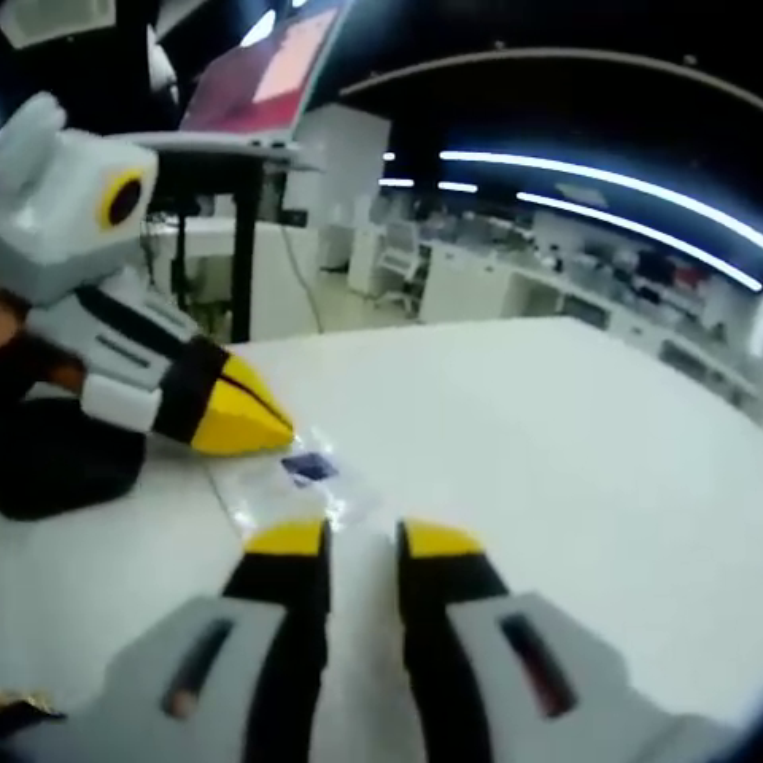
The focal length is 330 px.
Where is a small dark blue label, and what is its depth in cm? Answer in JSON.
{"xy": [307, 471], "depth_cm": 16.2}
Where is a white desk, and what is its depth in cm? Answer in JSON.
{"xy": [576, 461], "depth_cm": 19.9}
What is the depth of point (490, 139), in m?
3.55
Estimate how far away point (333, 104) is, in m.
3.18
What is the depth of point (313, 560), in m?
0.09
